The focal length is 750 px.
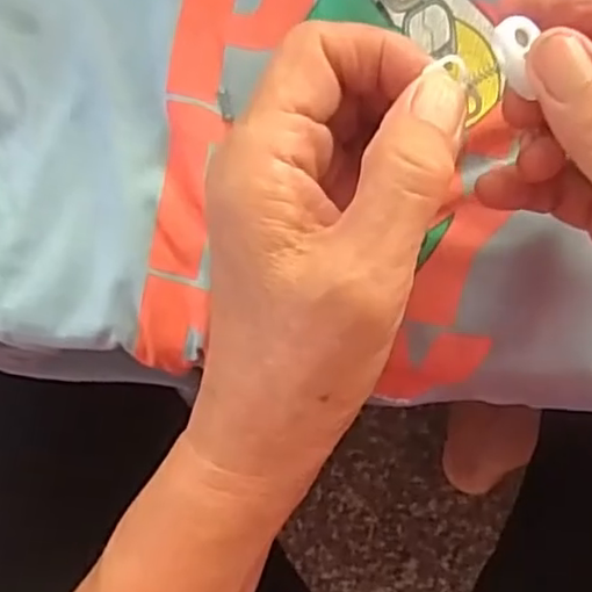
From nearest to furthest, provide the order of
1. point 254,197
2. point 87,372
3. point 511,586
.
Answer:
point 254,197 < point 87,372 < point 511,586

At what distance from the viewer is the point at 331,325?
0.187m

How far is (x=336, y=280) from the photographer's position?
185mm

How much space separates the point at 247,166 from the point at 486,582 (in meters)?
0.335

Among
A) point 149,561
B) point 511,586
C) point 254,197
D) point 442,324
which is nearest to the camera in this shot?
point 254,197

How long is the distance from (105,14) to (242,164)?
0.117 m

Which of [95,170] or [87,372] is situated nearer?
[95,170]

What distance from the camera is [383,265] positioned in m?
0.183

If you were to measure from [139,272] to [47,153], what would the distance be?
2.20 inches

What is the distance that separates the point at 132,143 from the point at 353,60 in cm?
9.9

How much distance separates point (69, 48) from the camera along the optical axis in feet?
0.915

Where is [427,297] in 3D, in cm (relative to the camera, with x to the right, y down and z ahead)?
(4.7, 0.1, 26.3)

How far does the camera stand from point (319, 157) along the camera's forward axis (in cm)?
20.9

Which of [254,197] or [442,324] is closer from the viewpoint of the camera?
[254,197]

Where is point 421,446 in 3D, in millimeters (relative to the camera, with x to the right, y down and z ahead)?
(134, 159, 783)

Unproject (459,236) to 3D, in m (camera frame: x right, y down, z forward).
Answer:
(0.059, -0.021, 0.264)

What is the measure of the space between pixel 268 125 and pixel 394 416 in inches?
24.41

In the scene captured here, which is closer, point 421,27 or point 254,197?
point 254,197

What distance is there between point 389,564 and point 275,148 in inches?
26.12

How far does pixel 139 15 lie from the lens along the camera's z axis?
27.7 cm

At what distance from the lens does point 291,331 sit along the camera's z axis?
193 millimetres

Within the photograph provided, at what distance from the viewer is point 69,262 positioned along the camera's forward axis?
27.1 cm

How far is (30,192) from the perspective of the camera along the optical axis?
274mm
